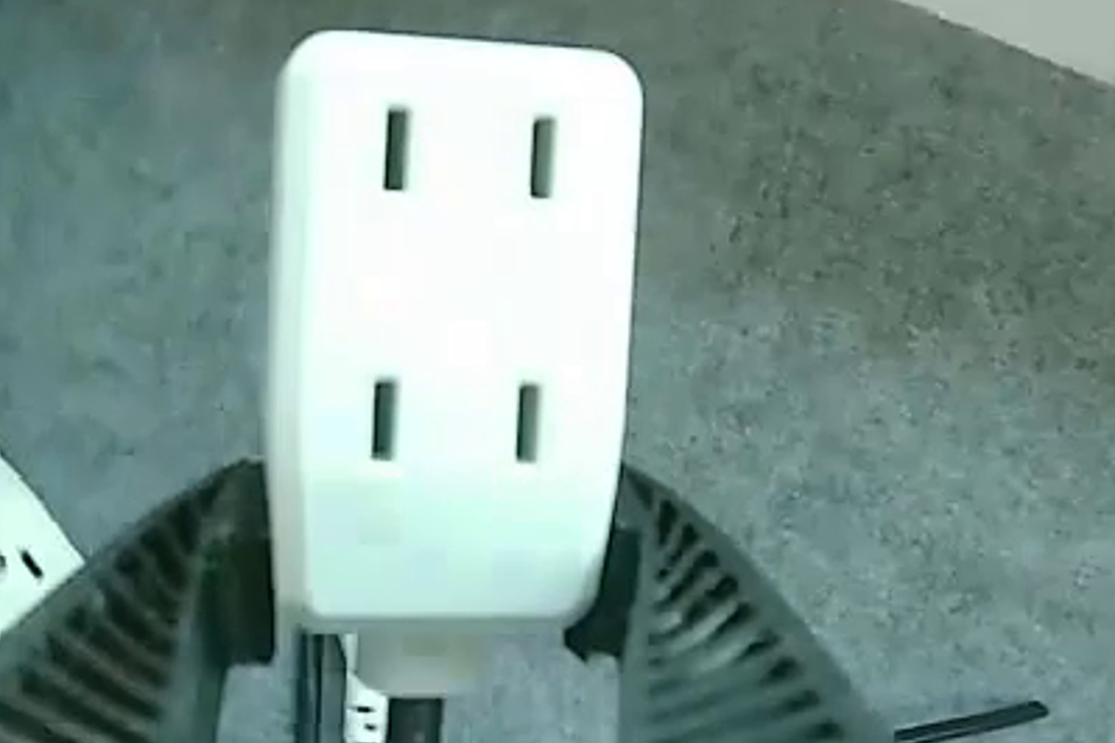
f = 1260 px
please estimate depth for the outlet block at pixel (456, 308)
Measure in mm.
111 mm.

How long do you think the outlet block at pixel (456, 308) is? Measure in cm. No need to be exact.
5 cm.

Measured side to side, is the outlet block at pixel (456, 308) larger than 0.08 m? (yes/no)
No.

